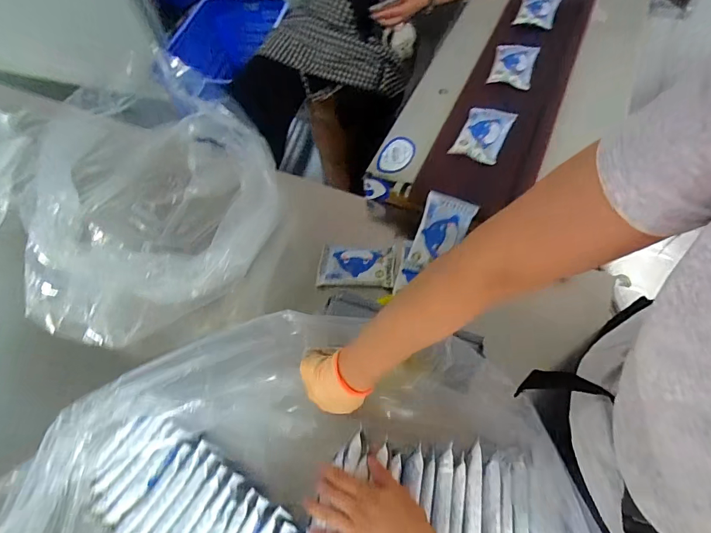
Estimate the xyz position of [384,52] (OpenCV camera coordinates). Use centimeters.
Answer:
(8.7, -64.1, 119.4)

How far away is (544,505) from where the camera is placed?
45.4 cm

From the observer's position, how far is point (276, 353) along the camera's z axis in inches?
21.87

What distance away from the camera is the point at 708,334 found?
0.639ft

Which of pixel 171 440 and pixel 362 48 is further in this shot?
pixel 362 48

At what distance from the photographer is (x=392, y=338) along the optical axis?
1.311 feet

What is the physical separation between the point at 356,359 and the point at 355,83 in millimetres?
1039

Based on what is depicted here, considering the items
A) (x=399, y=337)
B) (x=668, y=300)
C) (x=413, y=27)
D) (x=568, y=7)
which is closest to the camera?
(x=668, y=300)

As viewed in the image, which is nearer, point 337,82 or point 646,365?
point 646,365

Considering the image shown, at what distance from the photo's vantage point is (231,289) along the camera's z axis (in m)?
0.75

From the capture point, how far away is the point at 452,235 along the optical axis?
685 mm

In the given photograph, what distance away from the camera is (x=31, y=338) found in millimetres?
952

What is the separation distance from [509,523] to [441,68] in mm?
941

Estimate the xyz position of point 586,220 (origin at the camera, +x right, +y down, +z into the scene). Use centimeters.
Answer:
(14.7, -2.9, 25.3)

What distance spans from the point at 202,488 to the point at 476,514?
1.103ft

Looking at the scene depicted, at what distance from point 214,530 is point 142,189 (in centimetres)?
70.3

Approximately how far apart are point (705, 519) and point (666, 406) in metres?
0.05

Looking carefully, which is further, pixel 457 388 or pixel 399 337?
pixel 457 388

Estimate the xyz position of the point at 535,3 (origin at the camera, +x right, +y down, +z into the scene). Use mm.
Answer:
(439, -643, 972)

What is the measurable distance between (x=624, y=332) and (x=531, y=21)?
34.09 inches

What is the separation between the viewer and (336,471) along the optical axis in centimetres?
49.3

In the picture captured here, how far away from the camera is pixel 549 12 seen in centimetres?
96.2

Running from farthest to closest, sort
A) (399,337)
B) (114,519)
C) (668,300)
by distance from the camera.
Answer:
(114,519), (399,337), (668,300)
